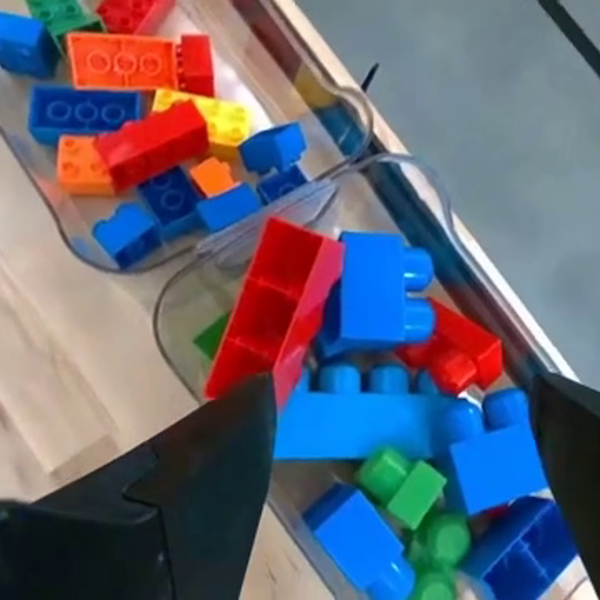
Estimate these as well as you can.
Reading the image from its right edge, does the blue block at [17, 35] come later than the red block at [160, 140]?
[a] yes
[b] no
a
Numbering the items starting from the image's left edge, which gets number 1, the red block at [160, 140] or the blue block at [17, 35]?
[a] the red block
[b] the blue block
b
From the camera's view, does the orange block at [84, 175] add to the count of things on the gripper's right side?
[a] yes
[b] no
b
